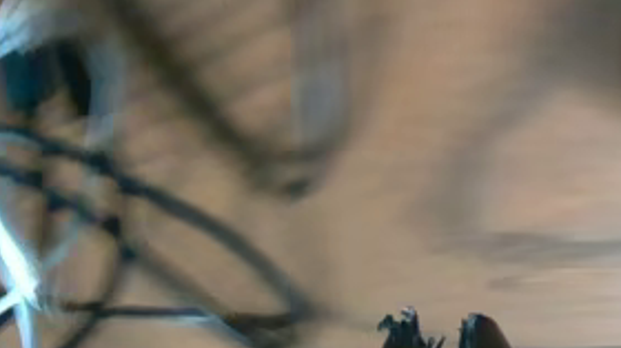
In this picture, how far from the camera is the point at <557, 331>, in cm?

14.7 cm

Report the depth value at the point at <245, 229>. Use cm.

23.4 cm

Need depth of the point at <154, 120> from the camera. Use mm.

250 mm

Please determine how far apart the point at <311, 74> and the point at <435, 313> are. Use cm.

6.6 cm

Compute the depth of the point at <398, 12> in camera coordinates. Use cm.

14.4 cm

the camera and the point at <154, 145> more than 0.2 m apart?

Yes

